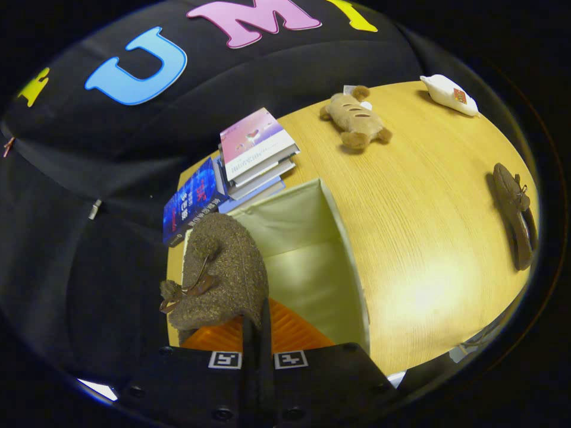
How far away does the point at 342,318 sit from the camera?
0.252m

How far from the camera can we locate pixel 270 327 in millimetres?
94

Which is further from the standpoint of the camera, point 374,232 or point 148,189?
point 148,189

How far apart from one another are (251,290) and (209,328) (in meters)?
0.042

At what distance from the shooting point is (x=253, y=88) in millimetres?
501

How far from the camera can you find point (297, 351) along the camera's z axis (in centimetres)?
6.6

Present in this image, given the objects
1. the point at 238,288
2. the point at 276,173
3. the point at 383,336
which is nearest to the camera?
the point at 238,288

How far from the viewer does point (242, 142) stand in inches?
16.60

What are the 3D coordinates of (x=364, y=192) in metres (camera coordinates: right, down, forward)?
(0.152, -0.048, 0.350)

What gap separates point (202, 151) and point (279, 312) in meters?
0.734

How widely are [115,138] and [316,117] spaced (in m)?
0.715

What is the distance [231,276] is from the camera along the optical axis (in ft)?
0.408

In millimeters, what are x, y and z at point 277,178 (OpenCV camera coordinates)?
(-16, -85, 403)

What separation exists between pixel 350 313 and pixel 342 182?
0.276 metres

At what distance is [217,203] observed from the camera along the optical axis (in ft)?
1.434

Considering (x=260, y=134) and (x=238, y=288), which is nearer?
(x=238, y=288)

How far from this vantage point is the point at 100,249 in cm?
51.5

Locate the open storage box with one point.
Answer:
(345, 251)
